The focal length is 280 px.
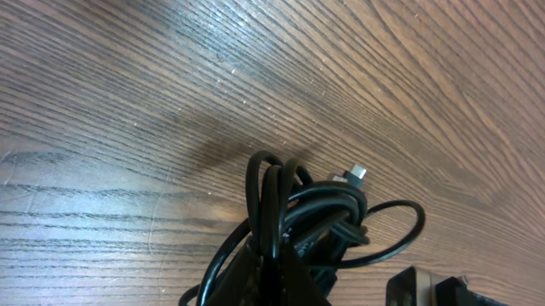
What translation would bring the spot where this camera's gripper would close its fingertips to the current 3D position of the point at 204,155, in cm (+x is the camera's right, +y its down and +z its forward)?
(-4.2, -3.3, 7.8)

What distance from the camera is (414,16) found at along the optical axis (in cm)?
19.5

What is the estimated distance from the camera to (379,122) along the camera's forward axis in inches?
8.64

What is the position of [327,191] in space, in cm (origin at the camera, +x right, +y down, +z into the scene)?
(2.9, 2.0, 14.8)

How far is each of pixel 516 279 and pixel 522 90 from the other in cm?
39.3

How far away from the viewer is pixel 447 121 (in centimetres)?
25.2

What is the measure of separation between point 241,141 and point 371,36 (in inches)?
4.47

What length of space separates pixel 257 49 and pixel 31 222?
0.515ft

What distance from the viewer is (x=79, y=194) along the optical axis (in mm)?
153

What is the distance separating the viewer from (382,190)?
252 mm

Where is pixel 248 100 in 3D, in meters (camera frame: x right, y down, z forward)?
(-0.015, -0.033, 0.170)

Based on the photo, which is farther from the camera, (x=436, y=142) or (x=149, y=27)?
(x=436, y=142)

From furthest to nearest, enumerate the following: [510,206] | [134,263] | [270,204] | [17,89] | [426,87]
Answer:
[510,206]
[426,87]
[134,263]
[17,89]
[270,204]

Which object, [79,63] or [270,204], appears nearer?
[270,204]

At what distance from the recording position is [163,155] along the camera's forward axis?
163 millimetres

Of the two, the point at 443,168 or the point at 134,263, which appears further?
the point at 443,168

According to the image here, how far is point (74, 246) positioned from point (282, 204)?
14.1 cm

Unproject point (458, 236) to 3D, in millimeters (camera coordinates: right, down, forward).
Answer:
(232, 104, 344)

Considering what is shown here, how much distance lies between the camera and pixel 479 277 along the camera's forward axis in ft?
1.37

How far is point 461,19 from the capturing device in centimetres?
21.3

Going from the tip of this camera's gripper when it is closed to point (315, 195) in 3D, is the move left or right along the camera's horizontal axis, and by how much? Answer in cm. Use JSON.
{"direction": "right", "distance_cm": 2.3}

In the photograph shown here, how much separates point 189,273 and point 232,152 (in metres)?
0.10

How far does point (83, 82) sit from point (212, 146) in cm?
7.4

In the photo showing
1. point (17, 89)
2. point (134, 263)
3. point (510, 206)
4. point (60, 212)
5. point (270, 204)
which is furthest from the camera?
point (510, 206)

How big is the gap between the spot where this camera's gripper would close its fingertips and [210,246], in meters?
0.12

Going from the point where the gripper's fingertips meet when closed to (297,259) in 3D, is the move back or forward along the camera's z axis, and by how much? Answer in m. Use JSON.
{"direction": "back", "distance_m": 0.021}

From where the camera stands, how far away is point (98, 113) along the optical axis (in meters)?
0.14
